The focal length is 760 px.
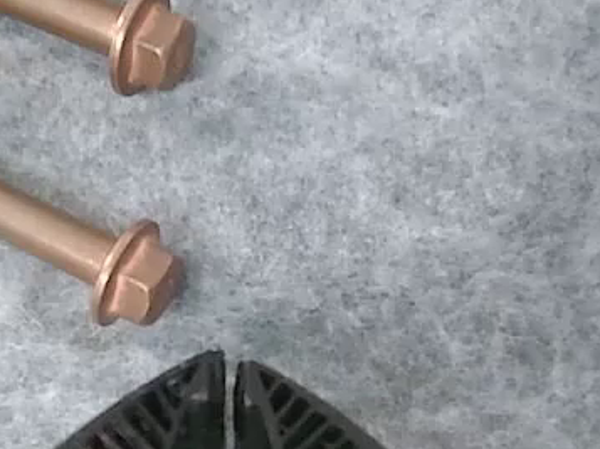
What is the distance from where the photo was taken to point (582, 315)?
0.144 meters

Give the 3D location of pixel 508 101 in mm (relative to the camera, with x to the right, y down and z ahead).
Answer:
(41, -24, 151)

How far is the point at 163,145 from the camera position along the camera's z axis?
5.89 inches

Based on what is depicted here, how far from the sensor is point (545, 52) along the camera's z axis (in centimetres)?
15.3

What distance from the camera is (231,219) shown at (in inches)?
5.77

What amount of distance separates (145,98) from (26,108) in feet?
0.079

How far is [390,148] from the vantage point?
149mm

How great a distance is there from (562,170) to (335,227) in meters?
0.045

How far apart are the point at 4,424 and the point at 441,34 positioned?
113 millimetres

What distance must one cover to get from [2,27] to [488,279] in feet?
0.358

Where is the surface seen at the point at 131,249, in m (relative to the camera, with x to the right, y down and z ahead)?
(-0.030, 0.004, 0.133)

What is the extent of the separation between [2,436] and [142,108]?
0.223ft

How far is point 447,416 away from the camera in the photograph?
14.0 cm

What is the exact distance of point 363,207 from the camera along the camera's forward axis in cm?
14.7

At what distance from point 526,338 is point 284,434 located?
54 millimetres

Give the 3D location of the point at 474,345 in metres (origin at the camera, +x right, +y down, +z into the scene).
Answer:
(0.033, 0.023, 0.142)

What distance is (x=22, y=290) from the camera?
0.473ft

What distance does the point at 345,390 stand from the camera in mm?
140
